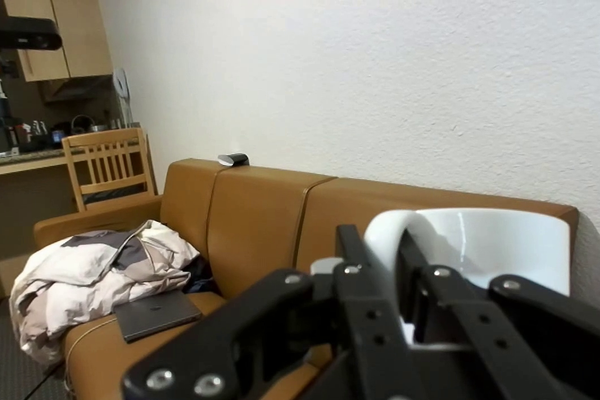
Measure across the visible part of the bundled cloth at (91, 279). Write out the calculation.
Actual size ≈ 70.5 cm
Edge pixels: (13, 326), (173, 231)
Apparent size = √((173 - 13)² + (326 - 231)²) = 186 px
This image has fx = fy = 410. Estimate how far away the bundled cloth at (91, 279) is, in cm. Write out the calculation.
Depth = focal length × actual size / apparent size = 410 × 70.5 / 186 = 155.4 cm
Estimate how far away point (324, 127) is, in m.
1.169
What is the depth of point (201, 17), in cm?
164.7
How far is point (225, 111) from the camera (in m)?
1.669
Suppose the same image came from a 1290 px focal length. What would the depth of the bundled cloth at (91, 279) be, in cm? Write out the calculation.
Depth = focal length × actual size / apparent size = 1290 × 70.5 / 186 = 489.0 cm
